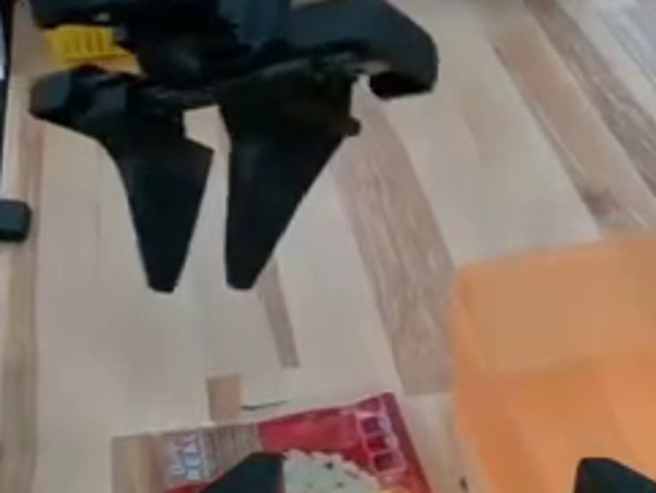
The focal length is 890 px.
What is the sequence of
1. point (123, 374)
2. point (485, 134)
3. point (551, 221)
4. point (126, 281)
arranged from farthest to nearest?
1. point (485, 134)
2. point (551, 221)
3. point (126, 281)
4. point (123, 374)

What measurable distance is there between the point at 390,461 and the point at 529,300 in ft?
0.305

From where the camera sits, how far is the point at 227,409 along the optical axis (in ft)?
1.276

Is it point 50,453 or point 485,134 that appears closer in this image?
point 50,453

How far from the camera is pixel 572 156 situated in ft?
1.760

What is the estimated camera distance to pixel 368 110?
56.8 centimetres

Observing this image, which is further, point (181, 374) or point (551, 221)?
point (551, 221)

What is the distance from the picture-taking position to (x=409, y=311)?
437 millimetres

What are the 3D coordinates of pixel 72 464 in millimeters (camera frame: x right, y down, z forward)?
(-108, 92, 365)

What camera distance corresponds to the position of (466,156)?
53.3 centimetres

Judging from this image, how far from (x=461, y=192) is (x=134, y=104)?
0.686 feet

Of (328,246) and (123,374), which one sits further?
(328,246)

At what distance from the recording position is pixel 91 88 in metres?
0.383

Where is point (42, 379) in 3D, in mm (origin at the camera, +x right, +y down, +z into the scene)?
(-130, 61, 399)

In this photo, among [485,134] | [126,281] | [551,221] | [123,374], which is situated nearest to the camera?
[123,374]

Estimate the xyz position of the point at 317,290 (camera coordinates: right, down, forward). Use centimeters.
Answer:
(-0.5, 2.3, 44.7)

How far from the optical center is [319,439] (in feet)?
1.188

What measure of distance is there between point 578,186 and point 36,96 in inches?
11.79

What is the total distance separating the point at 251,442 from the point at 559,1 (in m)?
0.464

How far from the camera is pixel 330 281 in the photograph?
45.1cm

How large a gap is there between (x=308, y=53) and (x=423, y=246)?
0.175m

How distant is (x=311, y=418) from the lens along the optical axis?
0.371 meters

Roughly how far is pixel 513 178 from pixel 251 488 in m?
0.448
